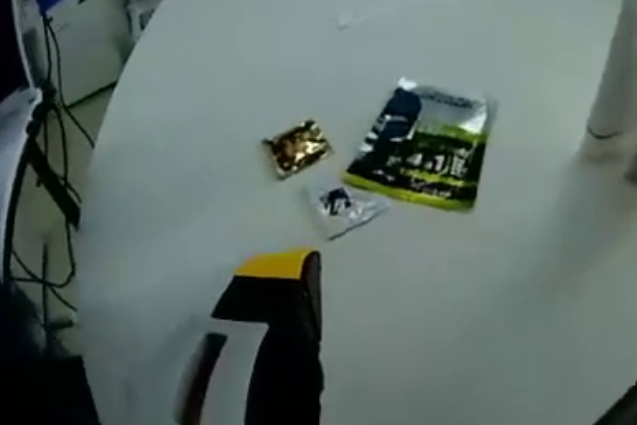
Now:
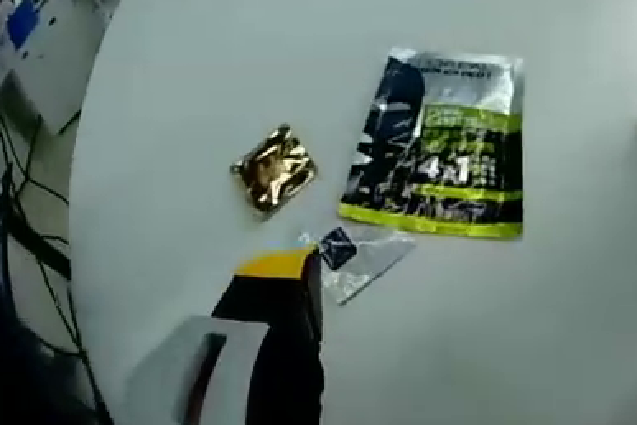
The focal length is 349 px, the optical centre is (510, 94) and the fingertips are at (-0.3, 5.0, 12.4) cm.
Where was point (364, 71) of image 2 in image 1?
[375, 92]
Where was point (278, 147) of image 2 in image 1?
[304, 133]
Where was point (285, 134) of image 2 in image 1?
[311, 125]
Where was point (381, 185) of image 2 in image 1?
[377, 166]
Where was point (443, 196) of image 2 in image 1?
[421, 178]
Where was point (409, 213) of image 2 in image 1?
[394, 186]
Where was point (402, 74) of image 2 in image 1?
[405, 98]
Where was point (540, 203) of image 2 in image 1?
[493, 193]
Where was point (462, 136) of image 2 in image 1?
[442, 142]
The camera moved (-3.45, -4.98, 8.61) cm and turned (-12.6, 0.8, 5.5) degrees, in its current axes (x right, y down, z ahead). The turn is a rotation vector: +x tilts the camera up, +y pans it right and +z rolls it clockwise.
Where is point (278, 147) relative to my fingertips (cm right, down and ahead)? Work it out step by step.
Same point in image 1: (304, 133)
Lens distortion: large, but it has little effect on this depth
Corrected for the turn = (304, 133) rotated by (12.6, -0.8, -5.5) degrees = (300, 76)
Disparity in y = 76 - 147 = -71 px
Pixels from centre = 76 - 94 = -18 px
Depth = (focal length · move down - pixels from centre · move ahead) / disparity = (349 · (-4.98) - (-18) · 8.61) / (-71) = (-1738.02 - (-154.98)) / (-71) = -1583.04 / (-71) = 22.3 cm
Right of the camera ≈ -17.8 cm
Down from the camera ≈ 4.1 cm
Offset = (right, down, depth) - fingertips = (-17.8, 4.1, 22.3) - (-0.3, 5.0, 12.4) = (-17.5, -0.9, 9.9) cm
Is that point where the fingertips would close? no
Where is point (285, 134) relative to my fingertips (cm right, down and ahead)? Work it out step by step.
Same point in image 1: (311, 125)
Lens distortion: large, but it has little effect on this depth
Corrected for the turn = (311, 125) rotated by (12.6, -0.8, -5.5) degrees = (305, 67)
Disparity in y = 67 - 134 = -67 px
Pixels from centre = 67 - 94 = -27 px
Depth = (focal length · move down - pixels from centre · move ahead) / disparity = (349 · (-4.98) - (-27) · 8.61) / (-67) = (-1738.02 - (-232.47)) / (-67) = -1505.55 / (-67) = 22.5 cm
Right of the camera ≈ -17.2 cm
Down from the camera ≈ 3.0 cm
Offset = (right, down, depth) - fingertips = (-17.2, 3.0, 22.5) - (-0.3, 5.0, 12.4) = (-16.9, -2.0, 10.1) cm
Is that point where the fingertips would close? no
